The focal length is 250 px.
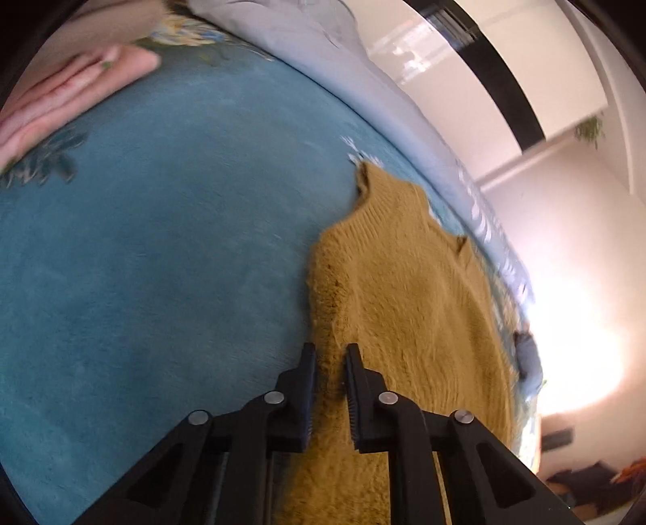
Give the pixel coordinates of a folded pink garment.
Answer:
(69, 97)

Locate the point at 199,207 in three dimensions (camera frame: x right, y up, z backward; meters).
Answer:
(-0.069, 0.041, -0.116)

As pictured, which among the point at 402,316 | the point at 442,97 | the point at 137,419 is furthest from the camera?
the point at 442,97

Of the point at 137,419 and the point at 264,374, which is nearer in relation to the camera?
the point at 137,419

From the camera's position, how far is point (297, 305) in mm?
137

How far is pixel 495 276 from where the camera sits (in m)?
0.644

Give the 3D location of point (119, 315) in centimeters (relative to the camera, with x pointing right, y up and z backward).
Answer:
(-8.3, -1.3, -7.2)

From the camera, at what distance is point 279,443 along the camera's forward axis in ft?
0.209

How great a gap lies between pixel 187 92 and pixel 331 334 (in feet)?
0.728

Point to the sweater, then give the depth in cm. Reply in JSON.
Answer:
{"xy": [404, 291], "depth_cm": 20.6}

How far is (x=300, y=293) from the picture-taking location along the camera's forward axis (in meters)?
0.142

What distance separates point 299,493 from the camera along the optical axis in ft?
0.285

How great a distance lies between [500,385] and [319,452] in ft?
0.905

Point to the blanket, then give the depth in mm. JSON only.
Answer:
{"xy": [162, 250], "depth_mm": 95}

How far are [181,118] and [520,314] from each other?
4.028 ft

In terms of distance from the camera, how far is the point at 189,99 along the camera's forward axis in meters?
0.135

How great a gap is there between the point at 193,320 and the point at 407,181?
33.7cm

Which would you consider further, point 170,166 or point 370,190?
point 370,190

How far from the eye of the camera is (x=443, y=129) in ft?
4.678

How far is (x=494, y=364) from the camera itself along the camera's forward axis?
0.260 metres
